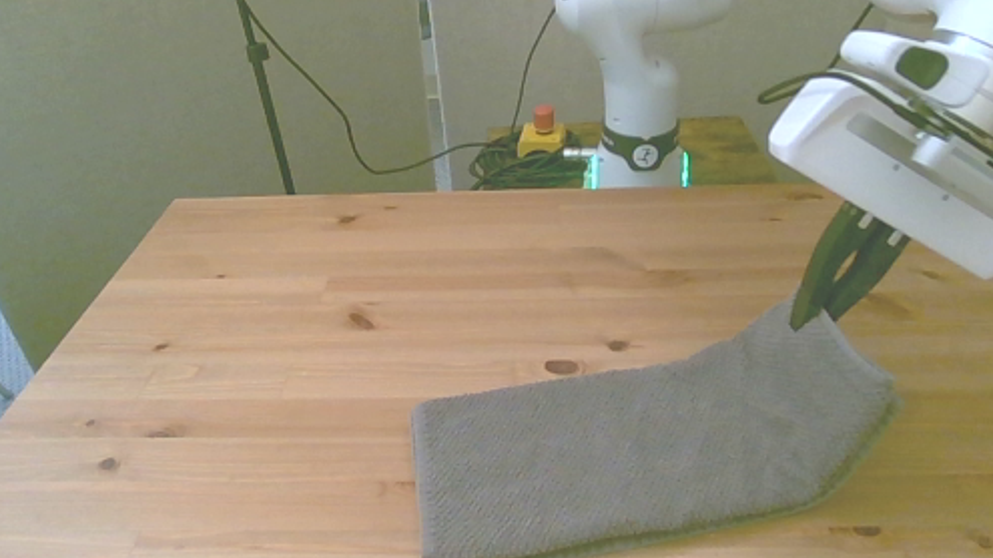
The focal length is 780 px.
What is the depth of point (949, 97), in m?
0.50
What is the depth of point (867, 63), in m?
0.51
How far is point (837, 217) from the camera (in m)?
0.57
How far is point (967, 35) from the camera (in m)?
0.51
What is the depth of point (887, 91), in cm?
50.2
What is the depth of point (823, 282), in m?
0.56
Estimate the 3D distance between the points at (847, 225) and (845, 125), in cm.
7.5
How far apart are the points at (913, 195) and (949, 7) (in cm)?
12.7
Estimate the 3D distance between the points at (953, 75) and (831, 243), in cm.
13.8
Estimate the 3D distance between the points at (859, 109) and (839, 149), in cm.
2.9
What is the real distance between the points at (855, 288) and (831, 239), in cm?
4.0
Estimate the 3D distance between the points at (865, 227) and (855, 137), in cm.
7.0
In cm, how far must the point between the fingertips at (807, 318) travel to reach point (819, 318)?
1.1
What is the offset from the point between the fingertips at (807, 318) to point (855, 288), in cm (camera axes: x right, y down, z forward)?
2.8, -2.4, -1.9
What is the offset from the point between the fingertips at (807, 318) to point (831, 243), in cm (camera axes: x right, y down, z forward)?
1.0, -5.6, -2.1
